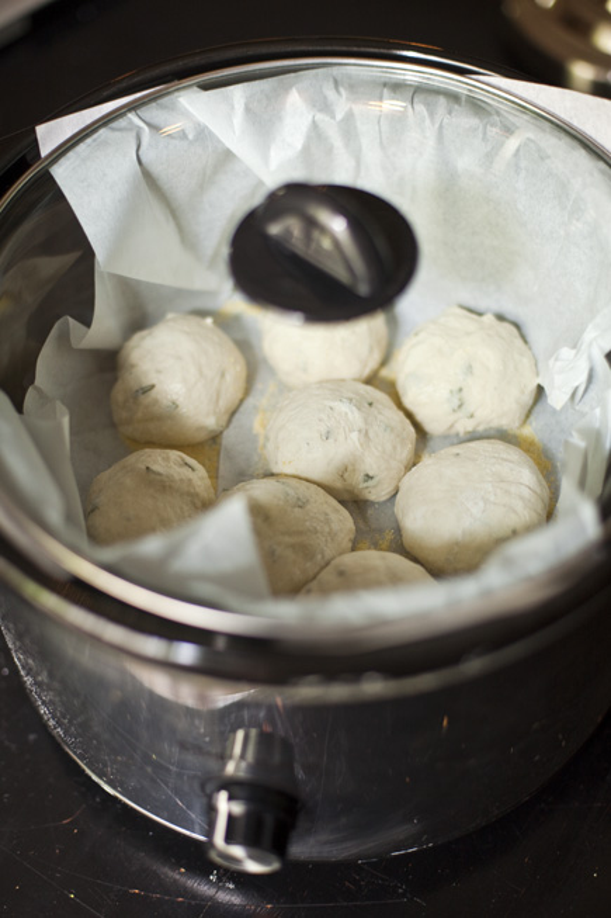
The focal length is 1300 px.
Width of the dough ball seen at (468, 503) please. 6.2 cm
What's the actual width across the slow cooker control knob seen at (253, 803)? 3.0 cm
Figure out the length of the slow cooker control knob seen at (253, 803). 4.9 cm
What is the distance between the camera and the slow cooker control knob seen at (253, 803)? 44.7 cm
